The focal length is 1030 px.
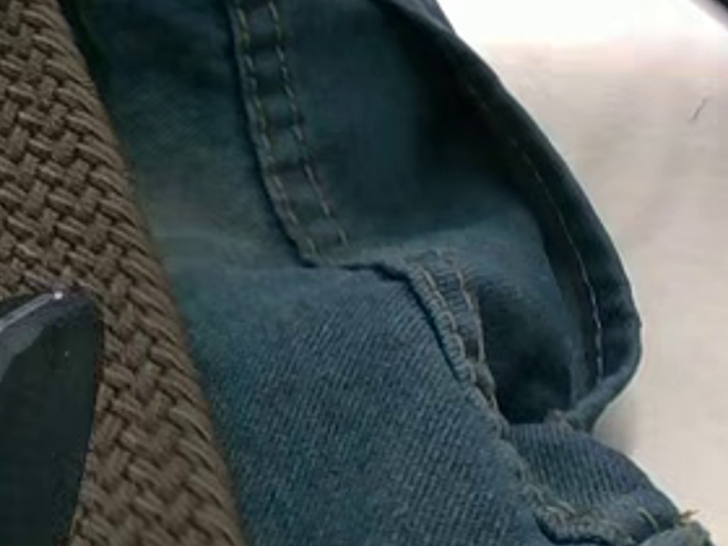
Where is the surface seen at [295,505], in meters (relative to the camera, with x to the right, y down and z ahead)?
(-0.010, 0.033, 0.145)

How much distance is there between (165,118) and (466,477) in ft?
0.377

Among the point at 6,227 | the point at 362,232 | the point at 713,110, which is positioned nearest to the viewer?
the point at 6,227

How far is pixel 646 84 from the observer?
0.328 metres

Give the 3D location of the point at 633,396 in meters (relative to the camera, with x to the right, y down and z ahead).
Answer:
(0.064, 0.029, 0.240)

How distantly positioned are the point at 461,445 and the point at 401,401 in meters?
0.013

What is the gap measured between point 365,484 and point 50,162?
6.8 centimetres

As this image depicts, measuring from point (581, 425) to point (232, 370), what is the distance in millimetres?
69

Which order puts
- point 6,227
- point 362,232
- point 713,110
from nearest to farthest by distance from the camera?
point 6,227 → point 362,232 → point 713,110

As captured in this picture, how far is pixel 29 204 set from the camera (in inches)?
6.05

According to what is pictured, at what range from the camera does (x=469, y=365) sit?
0.561ft

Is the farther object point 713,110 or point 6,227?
point 713,110

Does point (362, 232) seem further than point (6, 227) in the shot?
Yes

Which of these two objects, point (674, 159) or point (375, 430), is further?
point (674, 159)

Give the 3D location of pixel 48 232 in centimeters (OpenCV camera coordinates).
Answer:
(-4.6, -0.6, 15.2)

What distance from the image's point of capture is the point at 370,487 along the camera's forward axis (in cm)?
14.7

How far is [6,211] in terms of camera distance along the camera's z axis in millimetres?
153

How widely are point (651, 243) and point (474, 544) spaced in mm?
163

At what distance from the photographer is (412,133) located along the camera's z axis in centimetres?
24.5

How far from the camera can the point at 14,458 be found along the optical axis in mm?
76

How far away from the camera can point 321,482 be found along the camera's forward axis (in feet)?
0.486

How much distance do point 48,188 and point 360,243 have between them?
8.1cm

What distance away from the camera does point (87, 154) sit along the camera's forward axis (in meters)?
0.157
